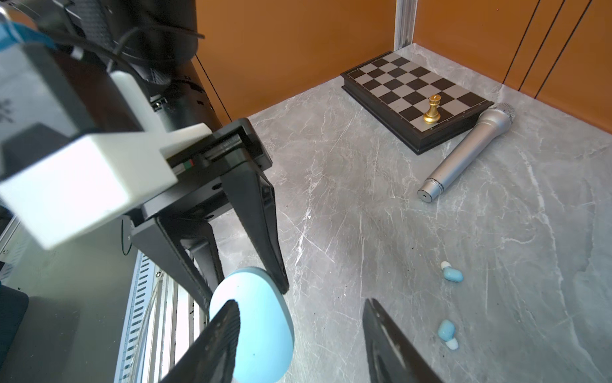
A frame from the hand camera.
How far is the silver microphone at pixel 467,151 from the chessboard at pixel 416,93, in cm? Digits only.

17.6

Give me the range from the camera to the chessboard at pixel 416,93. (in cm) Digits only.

48.4

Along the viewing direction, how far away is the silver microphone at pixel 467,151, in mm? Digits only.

379

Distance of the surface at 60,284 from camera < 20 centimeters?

nope

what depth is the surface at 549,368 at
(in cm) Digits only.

24.4

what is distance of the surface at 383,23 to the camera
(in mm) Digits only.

688

